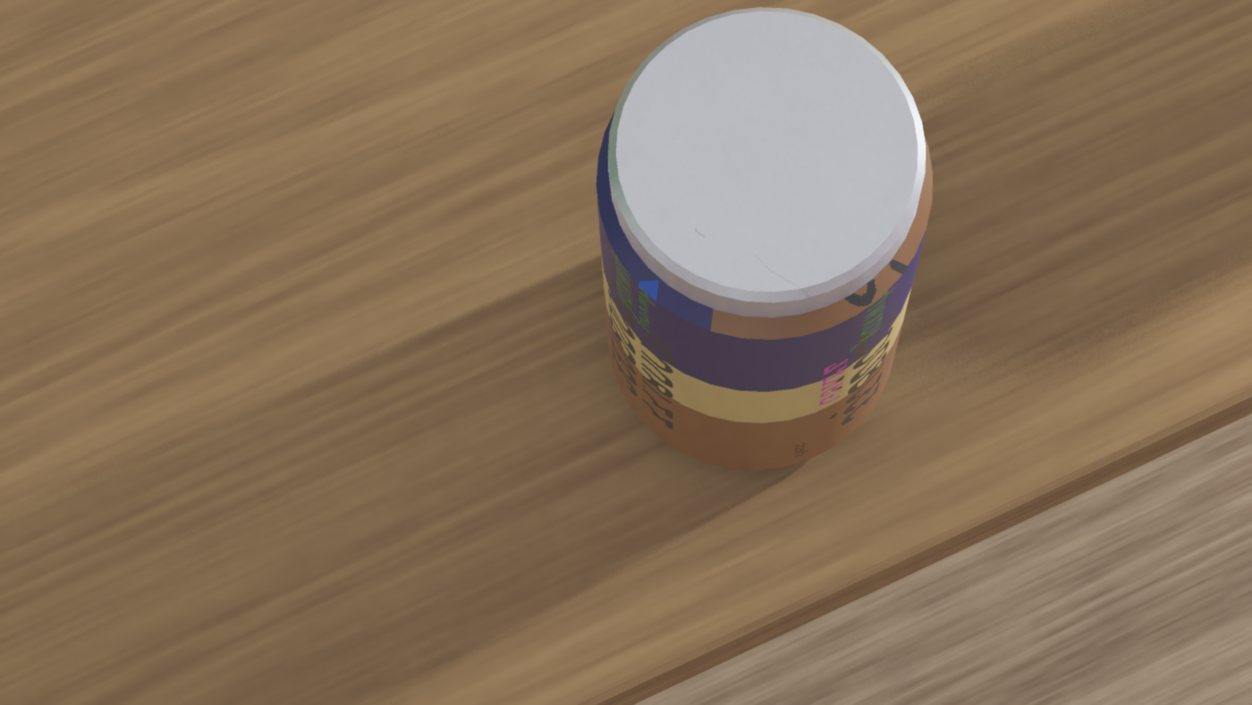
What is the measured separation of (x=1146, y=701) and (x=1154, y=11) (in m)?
0.901

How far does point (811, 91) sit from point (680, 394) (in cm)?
10.4

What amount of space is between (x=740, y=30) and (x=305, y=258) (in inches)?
7.55

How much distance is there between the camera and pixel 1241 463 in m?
1.701

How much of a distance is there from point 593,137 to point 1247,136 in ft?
0.639

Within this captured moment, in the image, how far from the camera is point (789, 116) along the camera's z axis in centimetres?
66.1

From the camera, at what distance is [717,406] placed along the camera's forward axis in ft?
2.376

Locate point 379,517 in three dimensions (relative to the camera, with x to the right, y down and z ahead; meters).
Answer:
(-0.071, 0.047, 0.782)

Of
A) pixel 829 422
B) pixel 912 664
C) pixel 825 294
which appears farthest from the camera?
pixel 912 664

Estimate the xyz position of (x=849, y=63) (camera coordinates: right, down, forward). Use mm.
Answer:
(54, -70, 665)

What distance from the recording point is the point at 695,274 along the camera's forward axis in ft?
2.130

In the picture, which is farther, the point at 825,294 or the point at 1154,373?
the point at 1154,373

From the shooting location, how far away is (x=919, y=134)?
660 millimetres

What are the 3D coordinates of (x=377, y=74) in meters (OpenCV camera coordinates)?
(-0.075, -0.084, 0.825)

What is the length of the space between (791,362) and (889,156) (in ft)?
0.199

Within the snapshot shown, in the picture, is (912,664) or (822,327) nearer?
(822,327)

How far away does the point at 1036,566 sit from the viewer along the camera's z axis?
1684 millimetres

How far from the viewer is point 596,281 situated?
0.803m

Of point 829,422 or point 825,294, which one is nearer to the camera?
point 825,294

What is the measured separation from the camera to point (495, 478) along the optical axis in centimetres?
78.5

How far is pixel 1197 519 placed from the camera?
1691mm

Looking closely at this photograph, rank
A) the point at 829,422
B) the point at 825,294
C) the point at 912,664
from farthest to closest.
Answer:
the point at 912,664 > the point at 829,422 > the point at 825,294

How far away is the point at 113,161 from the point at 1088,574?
3.241ft
